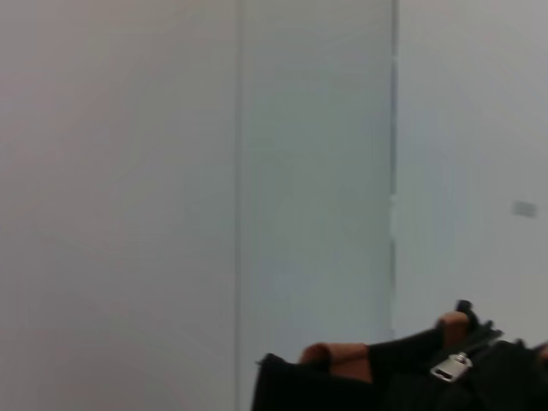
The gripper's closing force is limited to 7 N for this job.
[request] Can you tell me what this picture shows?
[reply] It is a blurry view of a pale, plain panelled surface with vertical seams, with part of a black and orange-brown device, probably the gripper, at the bottom right.
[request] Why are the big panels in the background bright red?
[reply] They aren't red; they are a pale grey.
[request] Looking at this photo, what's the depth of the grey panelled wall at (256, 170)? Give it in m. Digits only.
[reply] 0.607
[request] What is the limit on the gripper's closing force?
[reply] 7 N
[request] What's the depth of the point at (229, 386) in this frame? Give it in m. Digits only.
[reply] 0.572
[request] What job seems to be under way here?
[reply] No clear task is visible.
